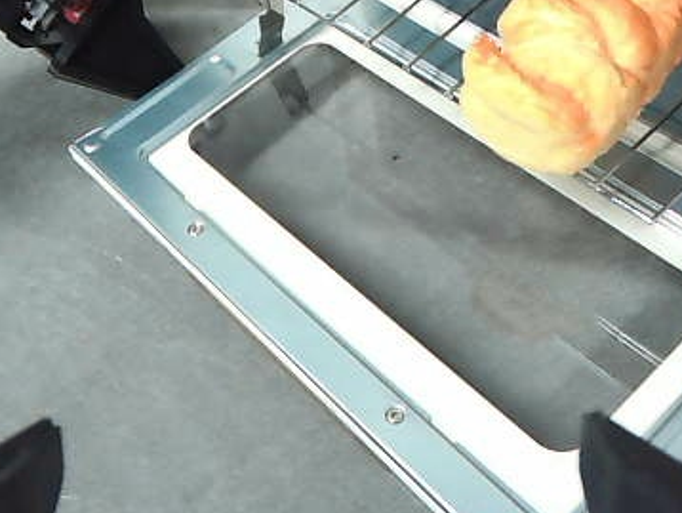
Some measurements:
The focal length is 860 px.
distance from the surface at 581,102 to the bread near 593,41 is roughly 0.02 m
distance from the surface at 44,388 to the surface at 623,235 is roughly 0.26 m
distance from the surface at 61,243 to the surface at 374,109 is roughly 0.17 m
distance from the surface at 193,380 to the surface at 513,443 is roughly 0.14 m
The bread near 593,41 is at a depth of 0.28 m.
